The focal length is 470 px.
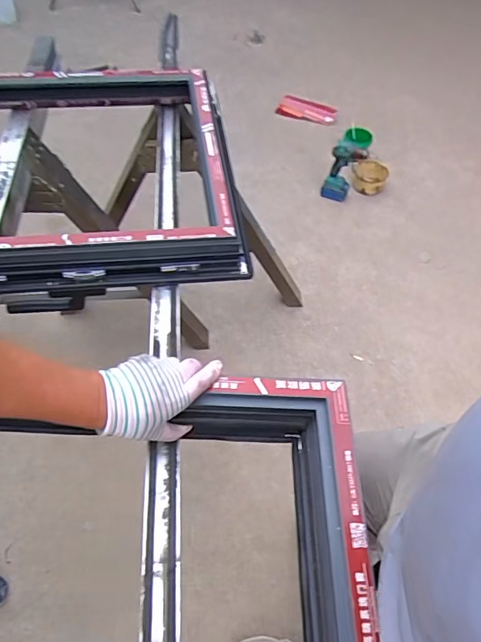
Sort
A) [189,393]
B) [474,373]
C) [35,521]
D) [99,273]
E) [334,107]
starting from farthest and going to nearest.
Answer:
[334,107], [474,373], [35,521], [99,273], [189,393]

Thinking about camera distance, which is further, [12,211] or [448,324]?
[448,324]

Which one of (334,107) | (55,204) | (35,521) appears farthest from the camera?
(334,107)

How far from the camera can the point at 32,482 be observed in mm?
1279

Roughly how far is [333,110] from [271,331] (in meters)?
1.470

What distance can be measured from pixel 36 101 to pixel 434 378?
140.2cm

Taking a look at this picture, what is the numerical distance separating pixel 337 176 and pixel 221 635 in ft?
5.805

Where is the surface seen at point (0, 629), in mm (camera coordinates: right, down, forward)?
(-588, 754, 1056)

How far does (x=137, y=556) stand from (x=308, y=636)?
826mm

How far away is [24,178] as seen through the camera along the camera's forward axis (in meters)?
0.958

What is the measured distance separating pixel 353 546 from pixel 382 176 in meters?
1.949

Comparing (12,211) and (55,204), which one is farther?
(55,204)

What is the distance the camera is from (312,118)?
2.486 meters

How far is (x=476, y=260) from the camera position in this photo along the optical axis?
6.565ft

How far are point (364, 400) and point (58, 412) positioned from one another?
4.003 feet

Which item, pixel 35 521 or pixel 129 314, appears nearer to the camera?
pixel 35 521

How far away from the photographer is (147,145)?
1.158m

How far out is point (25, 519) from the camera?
1.214 meters

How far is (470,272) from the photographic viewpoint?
1962 mm

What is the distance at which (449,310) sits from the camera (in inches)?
71.32

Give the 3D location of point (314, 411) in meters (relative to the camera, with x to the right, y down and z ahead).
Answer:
(0.095, 0.118, 0.606)

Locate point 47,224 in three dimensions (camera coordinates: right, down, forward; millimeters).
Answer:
(-710, -350, 1708)

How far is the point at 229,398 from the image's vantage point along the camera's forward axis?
59.4 cm
